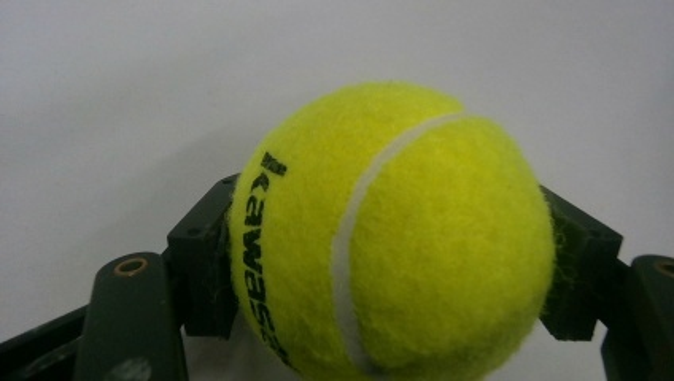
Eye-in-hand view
Question: does pixel <29, 24> sit further than 20 centimeters away from the lens
Answer: No

Question: does the ball at <398, 221> sit further than 2 centimeters away from the lens
Answer: Yes

Question: does pixel <493, 23> sit further than 22 centimeters away from the lens
Answer: No

Question: does pixel <239, 327> sit further than 6 centimeters away from the lens
Answer: Yes

Question: does pixel <434, 64> sit further than 20 centimeters away from the lens
Answer: No

Question: does pixel <248, 65> sit further than 9 centimeters away from the lens
Answer: Yes

Question: Can you estimate how far the ball at <398, 221> is from pixel <493, 23> in cm? Round it.
Answer: 18

